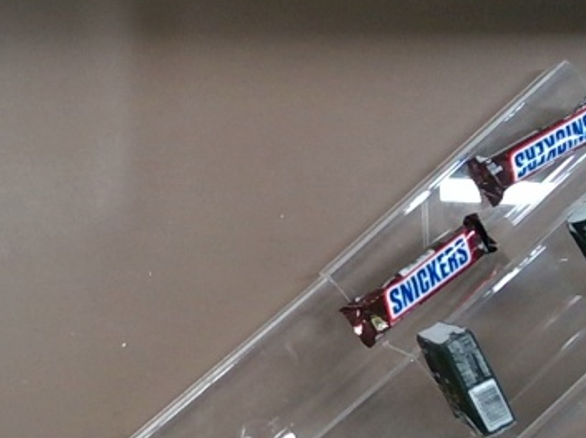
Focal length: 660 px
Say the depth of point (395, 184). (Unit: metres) 0.628 metres
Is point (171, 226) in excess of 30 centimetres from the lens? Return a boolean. true
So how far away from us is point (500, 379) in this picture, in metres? 0.606 metres
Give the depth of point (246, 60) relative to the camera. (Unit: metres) 0.618 metres
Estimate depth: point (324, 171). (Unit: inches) 24.4 inches
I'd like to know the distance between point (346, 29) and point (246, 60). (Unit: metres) 0.099 metres
